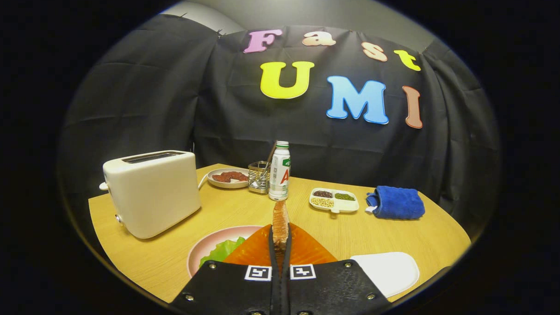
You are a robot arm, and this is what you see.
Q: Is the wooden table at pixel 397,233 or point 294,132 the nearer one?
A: wooden table at pixel 397,233
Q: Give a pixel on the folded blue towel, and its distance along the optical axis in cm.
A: 396,202, 33.1 cm
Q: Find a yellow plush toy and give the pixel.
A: Not in the image.
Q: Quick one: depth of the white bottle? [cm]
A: 44.2
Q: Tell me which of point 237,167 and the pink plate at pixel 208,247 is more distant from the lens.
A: point 237,167
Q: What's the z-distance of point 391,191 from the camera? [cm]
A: 37.7
